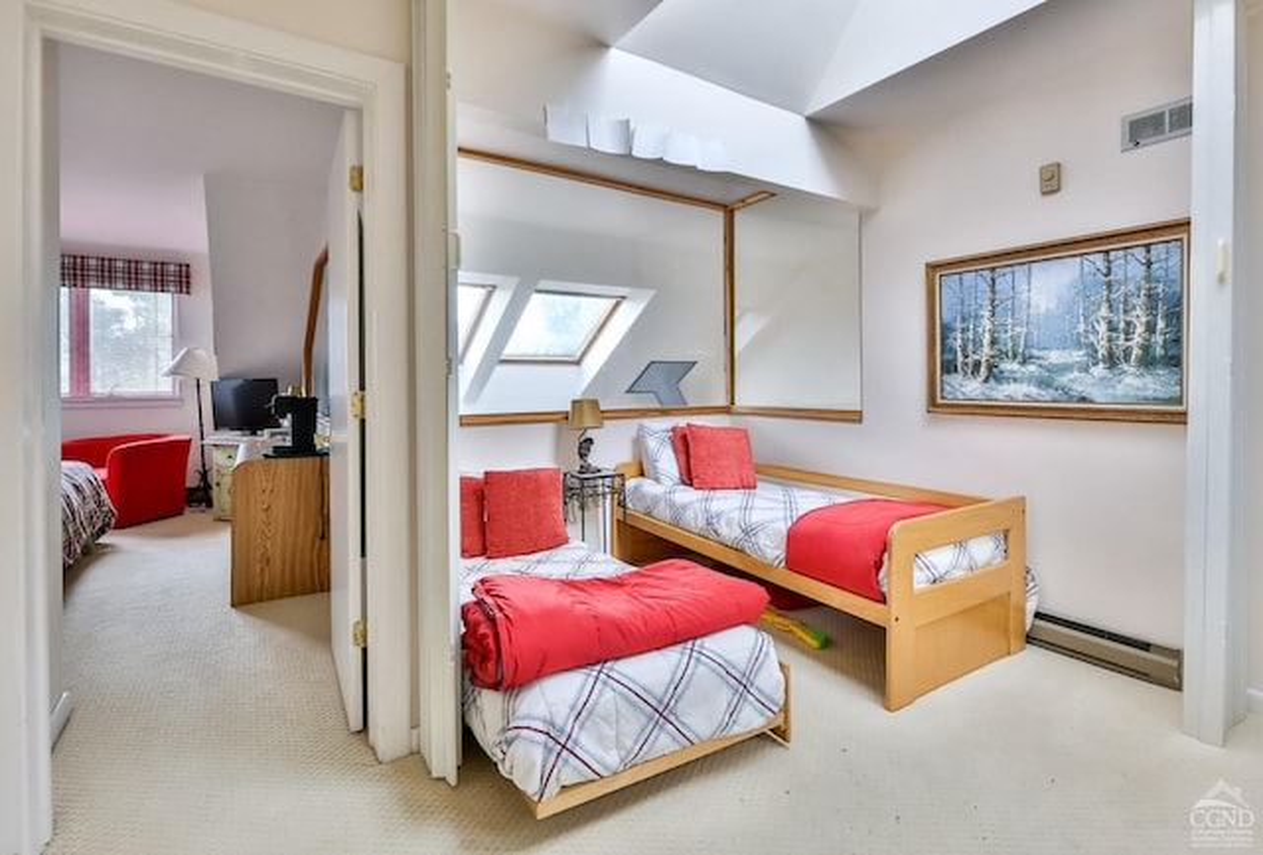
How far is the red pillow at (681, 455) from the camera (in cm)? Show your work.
Opposite edges: (678, 424), (684, 485)
Real size ≈ 37.1 cm
Apparent size = √((684 - 678)² + (485 - 424)²) = 61 px
Focal length ≈ 620 px
Distance from the camera = focal length · real size / apparent size = 620 · 37.1 / 61 = 377.1 cm
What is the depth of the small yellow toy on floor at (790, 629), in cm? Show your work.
Opposite edges: (764, 612), (827, 645)
Real size ≈ 31.4 cm
Apparent size = √((827 - 764)² + (645 - 612)²) = 71 px
Distance from the camera = focal length · real size / apparent size = 620 · 31.4 / 71 = 274.2 cm
